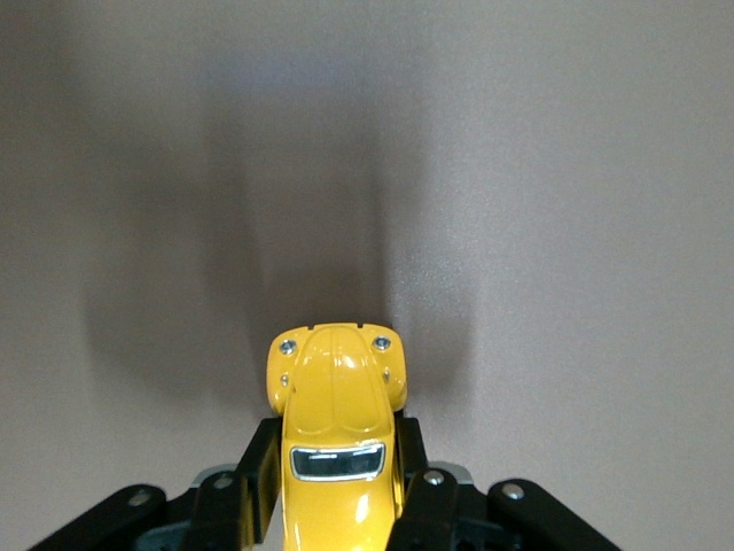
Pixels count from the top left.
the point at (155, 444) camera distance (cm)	17.1
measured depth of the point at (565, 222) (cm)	16.2
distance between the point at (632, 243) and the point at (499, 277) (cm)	5.1
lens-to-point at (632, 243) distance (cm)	16.4
